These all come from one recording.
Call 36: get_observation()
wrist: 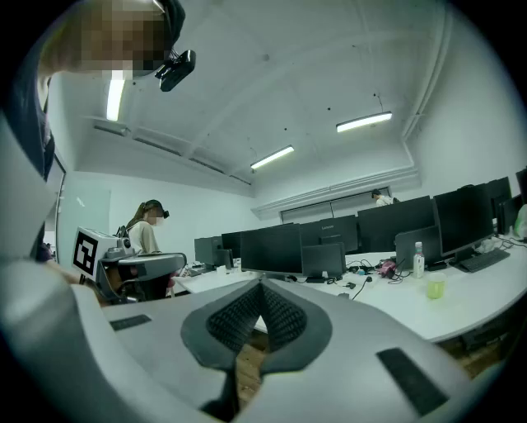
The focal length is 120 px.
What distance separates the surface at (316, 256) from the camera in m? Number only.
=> 0.85
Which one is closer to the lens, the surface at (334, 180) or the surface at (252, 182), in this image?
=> surface at (334, 180)
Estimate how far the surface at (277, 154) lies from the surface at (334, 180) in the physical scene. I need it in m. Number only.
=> 1.82
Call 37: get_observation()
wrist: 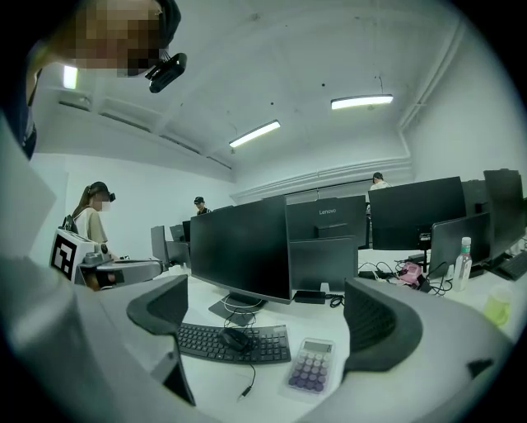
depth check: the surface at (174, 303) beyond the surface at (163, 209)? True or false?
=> False
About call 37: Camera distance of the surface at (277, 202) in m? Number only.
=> 0.36
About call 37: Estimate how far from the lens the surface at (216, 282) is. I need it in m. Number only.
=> 0.46
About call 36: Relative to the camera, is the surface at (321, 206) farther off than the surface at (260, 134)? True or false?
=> True
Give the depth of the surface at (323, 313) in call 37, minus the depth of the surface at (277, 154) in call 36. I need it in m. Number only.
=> -2.30
